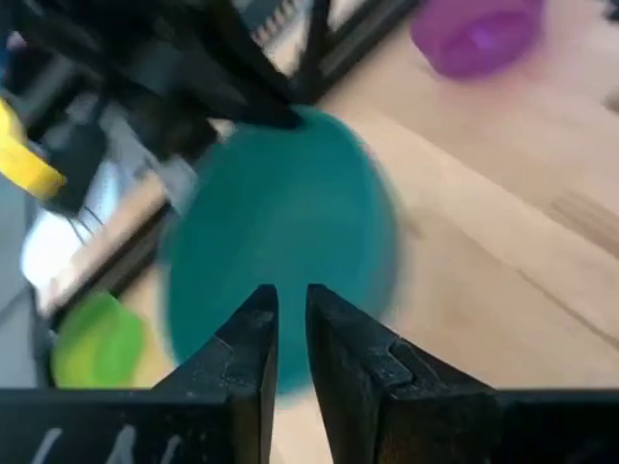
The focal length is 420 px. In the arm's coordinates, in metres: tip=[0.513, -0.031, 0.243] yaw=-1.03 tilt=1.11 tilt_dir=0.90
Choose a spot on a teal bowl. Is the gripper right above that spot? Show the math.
Teal bowl: at (286, 224)
Where the gripper would land: (493, 448)
Offset right in the picture ≈ -0.047 m
Offset up in the picture ≈ 0.101 m
Picture right, in the arm's axes = (cos(yaw), sin(yaw)) = (cos(-1.03), sin(-1.03)) = (0.515, -0.857)
Picture up, in the arm's axes = (-sin(yaw), cos(yaw)) = (0.857, 0.515)
Move = offset right × picture right + offset up × picture up = -0.047 × (0.515, -0.857) + 0.101 × (0.857, 0.515) = (0.062, 0.092) m
New position = tip + move = (0.513, -0.031) + (0.062, 0.092) = (0.575, 0.061) m
Distance to move = √(0.062² + 0.092²) = 0.111 m
Lined up (within 0.02 m)? 0.111 ≥ 0.02, so no
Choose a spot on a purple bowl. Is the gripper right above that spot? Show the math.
Purple bowl: at (473, 34)
Where the gripper would land: (493, 448)
Offset right in the picture ≈ 0.105 m, ignoring height (the point only appears left of the landing spot because of the viewpoint)
Offset up in the picture ≈ 0.373 m
Picture right, in the arm's axes = (cos(yaw), sin(yaw)) = (cos(-1.03), sin(-1.03)) = (0.515, -0.857)
Picture up, in the arm's axes = (-sin(yaw), cos(yaw)) = (0.857, 0.515)
Move = offset right × picture right + offset up × picture up = 0.105 × (0.515, -0.857) + 0.373 × (0.857, 0.515) = (0.374, 0.102) m
New position = tip + move = (0.513, -0.031) + (0.374, 0.102) = (0.887, 0.071) m
Distance to move = √(0.374² + 0.102²) = 0.388 m
Lined up (within 0.02 m)? 0.388 ≥ 0.02, so no
